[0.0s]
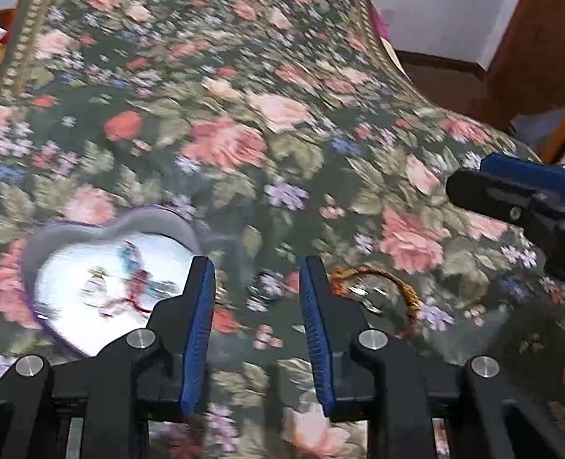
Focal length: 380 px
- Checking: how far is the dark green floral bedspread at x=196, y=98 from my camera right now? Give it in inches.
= 11.0
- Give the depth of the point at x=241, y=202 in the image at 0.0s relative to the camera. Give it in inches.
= 9.5
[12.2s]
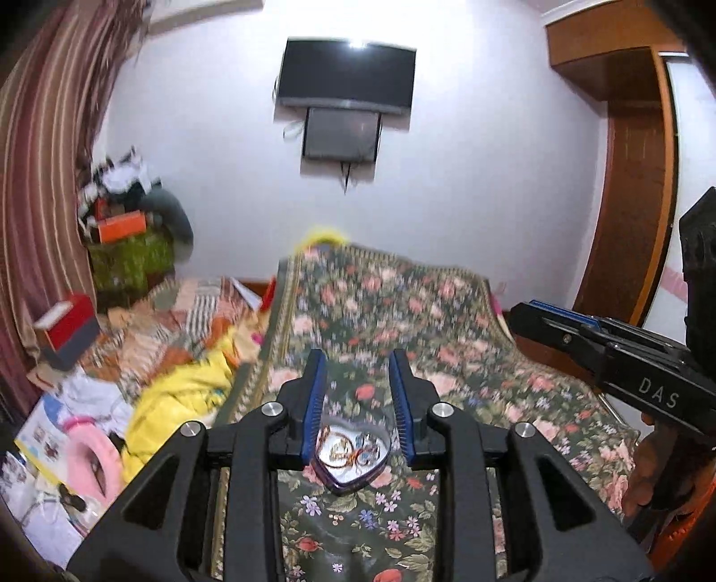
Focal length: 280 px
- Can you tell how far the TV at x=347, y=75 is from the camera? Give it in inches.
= 44.6
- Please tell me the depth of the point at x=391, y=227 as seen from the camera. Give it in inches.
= 61.9
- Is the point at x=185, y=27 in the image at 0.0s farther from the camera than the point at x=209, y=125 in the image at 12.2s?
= No.
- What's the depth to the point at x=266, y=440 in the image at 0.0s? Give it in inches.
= 6.7
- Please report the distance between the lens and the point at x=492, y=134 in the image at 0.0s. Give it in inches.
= 14.1
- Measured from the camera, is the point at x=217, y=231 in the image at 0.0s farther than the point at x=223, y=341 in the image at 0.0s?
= Yes.
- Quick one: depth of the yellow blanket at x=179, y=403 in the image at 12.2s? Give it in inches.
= 14.3
